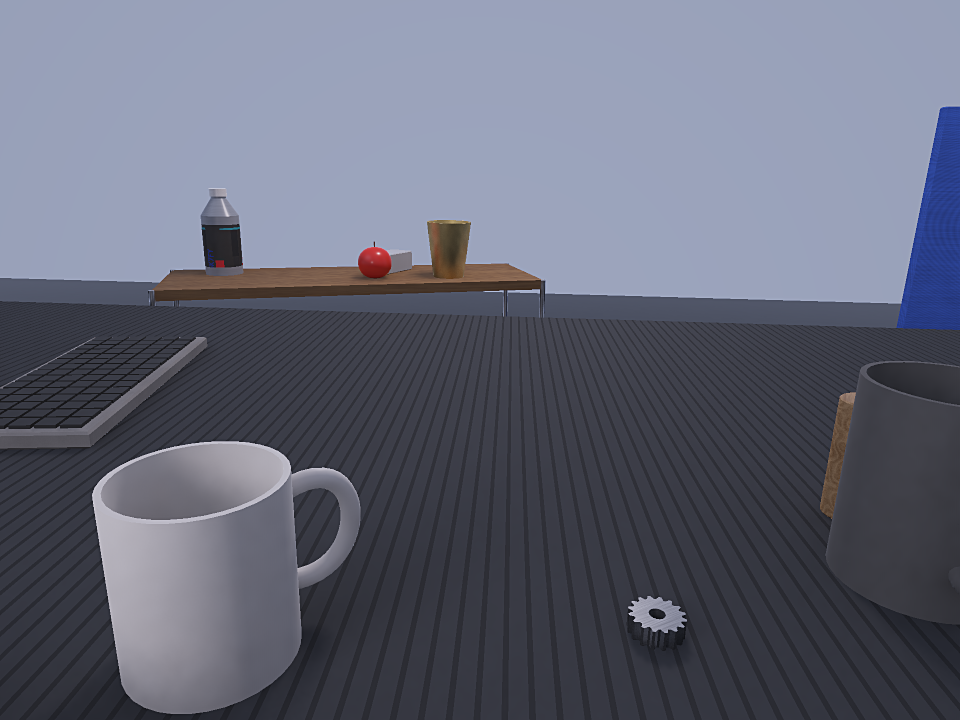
farther item, the mug at pixel (x=210, y=571) vs the keyboard at pixel (x=89, y=390): keyboard
depth of the surface at (x=129, y=407) (cm): 58.8
distance from camera to the gear at pixel (x=656, y=623) (cm): 31.7
d(the mug at pixel (x=210, y=571), the keyboard at pixel (x=89, y=390)) (cm): 42.4
